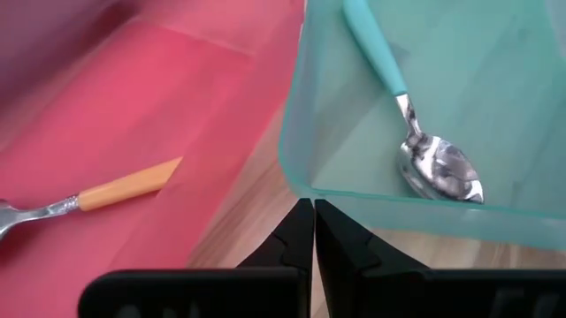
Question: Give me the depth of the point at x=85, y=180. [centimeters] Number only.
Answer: 19.1

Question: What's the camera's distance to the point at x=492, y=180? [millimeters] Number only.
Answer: 169

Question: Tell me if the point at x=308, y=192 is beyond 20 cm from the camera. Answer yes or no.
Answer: no

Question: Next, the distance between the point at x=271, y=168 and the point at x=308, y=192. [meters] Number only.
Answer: 0.031

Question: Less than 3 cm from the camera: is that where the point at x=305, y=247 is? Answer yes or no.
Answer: no

